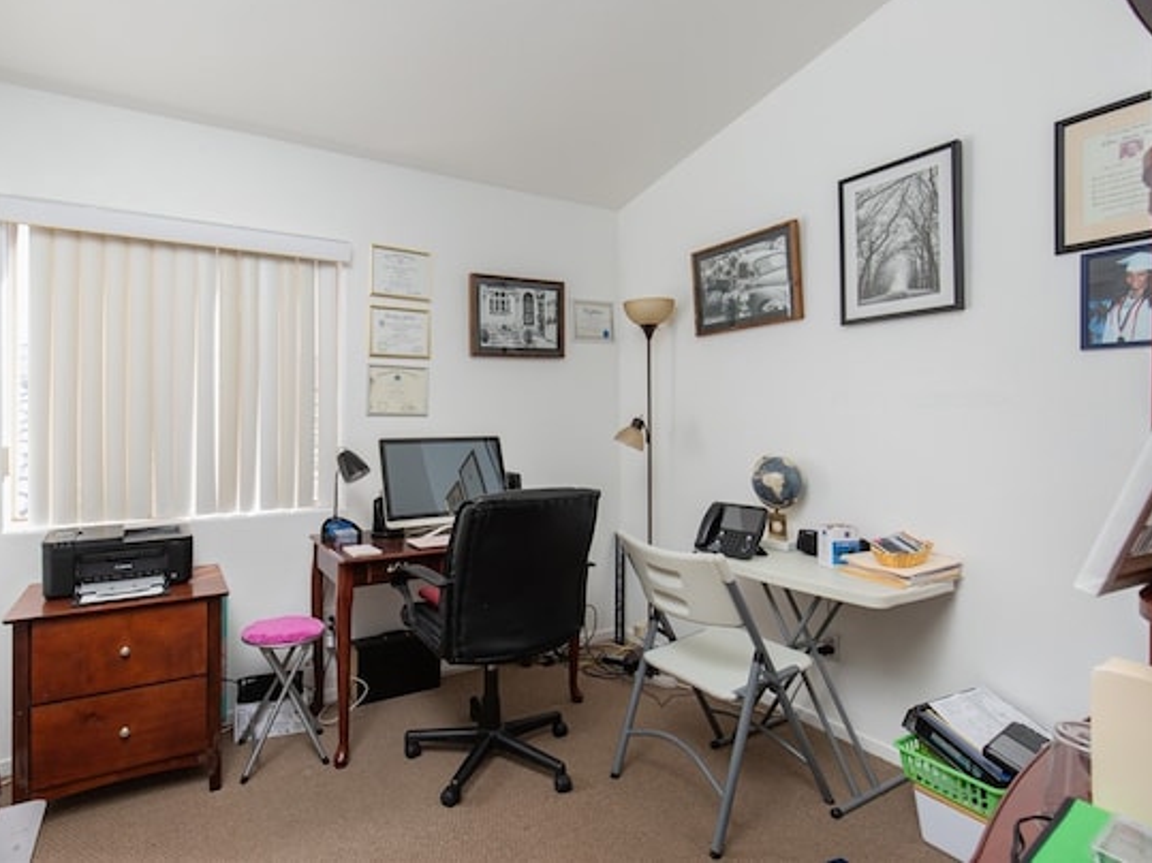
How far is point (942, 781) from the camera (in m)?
1.828
